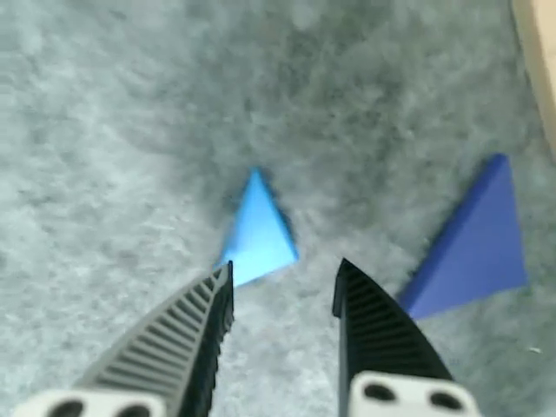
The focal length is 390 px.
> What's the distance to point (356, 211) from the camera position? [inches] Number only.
5.8
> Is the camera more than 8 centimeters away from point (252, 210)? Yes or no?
Yes
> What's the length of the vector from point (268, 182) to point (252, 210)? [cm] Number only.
1.2
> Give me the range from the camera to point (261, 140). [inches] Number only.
5.2
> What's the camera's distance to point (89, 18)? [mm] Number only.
114
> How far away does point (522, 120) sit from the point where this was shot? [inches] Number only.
5.2
